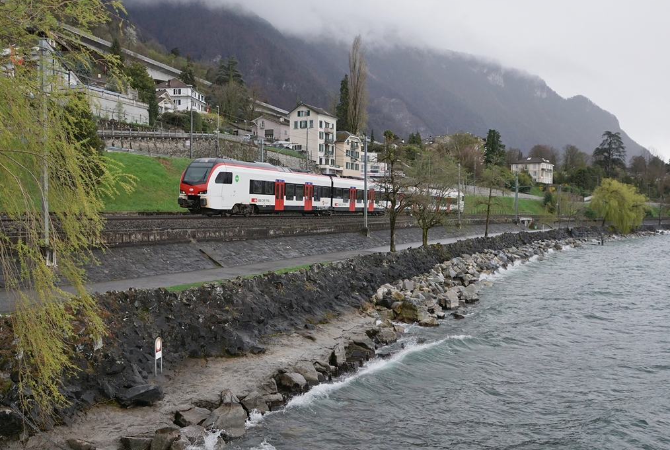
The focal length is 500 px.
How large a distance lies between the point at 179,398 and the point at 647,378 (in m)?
11.7

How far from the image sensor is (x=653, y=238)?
72.9 m

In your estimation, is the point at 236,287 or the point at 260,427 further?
the point at 236,287

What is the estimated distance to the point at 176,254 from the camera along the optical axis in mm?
18137

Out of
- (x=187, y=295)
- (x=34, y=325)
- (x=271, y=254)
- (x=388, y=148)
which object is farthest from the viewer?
(x=388, y=148)

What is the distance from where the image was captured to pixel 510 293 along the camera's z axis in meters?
25.7

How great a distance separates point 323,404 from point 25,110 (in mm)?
7703

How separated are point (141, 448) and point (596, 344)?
14419mm

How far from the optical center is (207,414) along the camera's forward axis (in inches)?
355

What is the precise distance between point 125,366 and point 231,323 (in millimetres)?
3812

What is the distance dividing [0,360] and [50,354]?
11.8ft

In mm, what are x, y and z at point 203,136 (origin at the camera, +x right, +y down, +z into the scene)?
(-15255, -10299, 58985)

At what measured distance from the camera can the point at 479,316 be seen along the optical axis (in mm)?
20035

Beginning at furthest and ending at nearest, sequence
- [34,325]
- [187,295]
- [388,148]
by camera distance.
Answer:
[388,148] → [187,295] → [34,325]

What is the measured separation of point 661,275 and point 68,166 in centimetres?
3844

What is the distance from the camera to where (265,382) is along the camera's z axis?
10.7 meters

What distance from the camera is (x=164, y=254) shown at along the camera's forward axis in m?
17.7

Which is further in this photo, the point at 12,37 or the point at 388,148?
the point at 388,148

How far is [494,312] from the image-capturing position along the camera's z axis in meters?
20.8

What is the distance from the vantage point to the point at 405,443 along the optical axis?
904cm

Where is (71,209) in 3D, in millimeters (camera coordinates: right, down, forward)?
(-3078, -177, 5943)

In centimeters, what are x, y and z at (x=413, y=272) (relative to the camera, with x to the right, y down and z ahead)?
(402, 244, 2572)

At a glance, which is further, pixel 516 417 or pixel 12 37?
pixel 516 417
